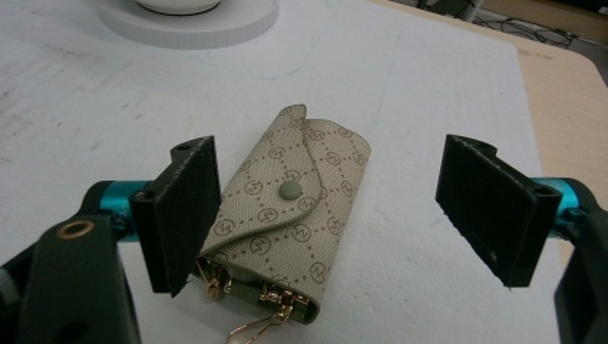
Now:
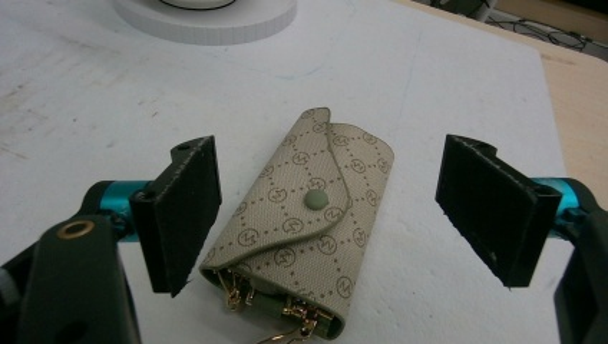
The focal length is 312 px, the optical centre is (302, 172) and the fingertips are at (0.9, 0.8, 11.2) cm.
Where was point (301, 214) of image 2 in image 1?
[276, 204]
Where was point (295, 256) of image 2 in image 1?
[270, 244]
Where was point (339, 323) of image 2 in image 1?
[314, 307]
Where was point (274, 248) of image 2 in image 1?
[250, 237]
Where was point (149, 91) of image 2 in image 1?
[133, 94]
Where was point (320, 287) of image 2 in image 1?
[294, 272]
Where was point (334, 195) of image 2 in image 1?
[308, 186]
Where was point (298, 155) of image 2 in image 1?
[275, 149]
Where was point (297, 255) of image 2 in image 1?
[272, 243]
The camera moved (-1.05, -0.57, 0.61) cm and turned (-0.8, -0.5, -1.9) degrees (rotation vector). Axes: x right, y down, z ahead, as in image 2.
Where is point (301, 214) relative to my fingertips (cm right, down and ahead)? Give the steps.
Same point in image 1: (276, 204)
Lens distortion: small
Corrected for the turn = (276, 204) rotated by (0.8, 0.5, 1.9) degrees = (278, 199)
Shift in x = 278 − 301 = -23 px
Pixels from centre = 278 − 302 = -24 px
Depth = (focal length × move right − pixels from centre × move ahead) / shift = (312 × (-1.05) − (-24) × 0.61) / (-23) = (-327.6 − (-14.64)) / (-23) = -312.96 / (-23) = 13.6 cm
Right of the camera = (x − centre x) × depth / focal length = (301 − 302) × 13.6 / 312 = 0.0 cm
Down from the camera = (y − centre y) × depth / focal length = (214 − 172) × 13.6 / 312 = 1.8 cm
Offset = (right, down, depth) − fingertips = (0.0, 1.8, 13.6) − (0.9, 0.8, 11.2) = (-0.9, 1.0, 2.4) cm
Between the fingers? no
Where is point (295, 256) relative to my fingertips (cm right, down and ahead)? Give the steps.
Same point in image 1: (270, 244)
Lens distortion: small
Corrected for the turn = (270, 244) rotated by (0.8, 0.5, 1.9) degrees = (271, 238)
Shift in x = 271 − 295 = -24 px
Pixels from centre = 271 − 302 = -31 px
Depth = (focal length × move right − pixels from centre × move ahead) / shift = (312 × (-1.05) − (-31) × 0.61) / (-24) = (-327.6 − (-18.91)) / (-24) = -308.69 / (-24) = 12.9 cm
Right of the camera = (x − centre x) × depth / focal length = (295 − 302) × 12.9 / 312 = -0.3 cm
Down from the camera = (y − centre y) × depth / focal length = (256 − 172) × 12.9 / 312 = 3.5 cm
Offset = (right, down, depth) − fingertips = (-0.3, 3.5, 12.9) − (0.9, 0.8, 11.2) = (-1.2, 2.7, 1.7) cm
Between the fingers? no
